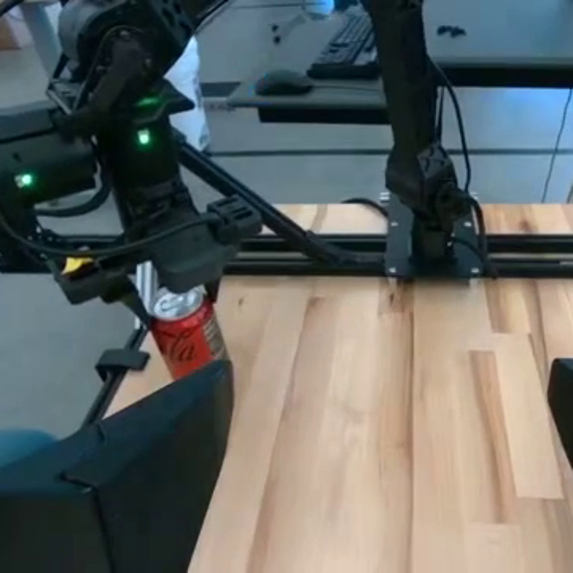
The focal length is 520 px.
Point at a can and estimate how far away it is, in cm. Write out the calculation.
Location: (185, 325)
Endpoints: (154, 339), (216, 318)
Apparent span = sqrt((216 - 154)^2 + (339 - 318)^2) = 65 px
Real span ≈ 6.7 cm
Distance from the camera = focal length * real span / apparent span = 520 * 6.7 / 65 = 53.6 cm
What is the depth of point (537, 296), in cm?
65.9
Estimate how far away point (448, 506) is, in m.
0.46
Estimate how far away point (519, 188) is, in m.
2.46
